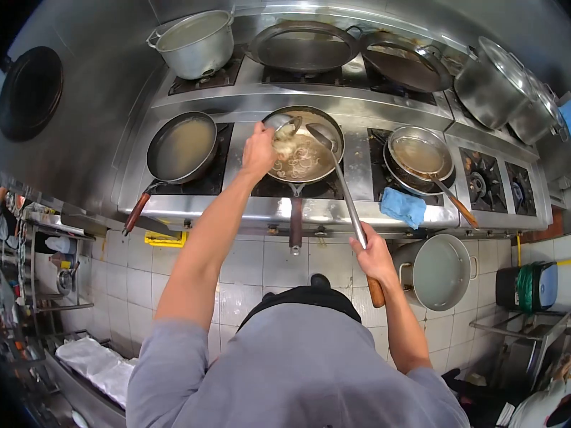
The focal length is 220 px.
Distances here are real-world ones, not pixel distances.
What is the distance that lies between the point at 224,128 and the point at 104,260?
1628 mm

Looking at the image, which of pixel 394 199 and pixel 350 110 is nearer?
pixel 394 199

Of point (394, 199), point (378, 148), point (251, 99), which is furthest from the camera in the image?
point (251, 99)

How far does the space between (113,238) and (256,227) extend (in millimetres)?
1244

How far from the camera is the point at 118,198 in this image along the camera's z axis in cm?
72.4

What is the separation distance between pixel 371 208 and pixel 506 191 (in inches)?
31.29

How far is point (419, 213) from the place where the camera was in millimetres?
630

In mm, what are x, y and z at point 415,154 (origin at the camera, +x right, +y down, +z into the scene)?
(442, -207, 635)

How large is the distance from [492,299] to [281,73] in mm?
2261

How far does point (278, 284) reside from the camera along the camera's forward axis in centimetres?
133.8

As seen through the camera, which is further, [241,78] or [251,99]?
[251,99]

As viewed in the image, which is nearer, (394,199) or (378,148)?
(394,199)

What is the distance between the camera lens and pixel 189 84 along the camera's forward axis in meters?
0.741

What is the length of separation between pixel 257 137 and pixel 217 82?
440 millimetres

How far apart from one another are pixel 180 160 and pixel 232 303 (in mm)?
1003

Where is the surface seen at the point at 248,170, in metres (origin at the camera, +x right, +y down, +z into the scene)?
(-0.078, -0.090, 0.449)

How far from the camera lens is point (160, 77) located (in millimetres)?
868

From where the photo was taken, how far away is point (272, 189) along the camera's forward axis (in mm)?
718

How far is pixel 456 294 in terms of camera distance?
733 millimetres

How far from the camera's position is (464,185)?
66.5 centimetres

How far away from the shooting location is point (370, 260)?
0.412m

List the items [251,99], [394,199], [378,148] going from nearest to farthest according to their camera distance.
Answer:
[394,199], [378,148], [251,99]

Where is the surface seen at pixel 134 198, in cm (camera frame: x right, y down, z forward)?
(-61.2, -6.3, 73.4)
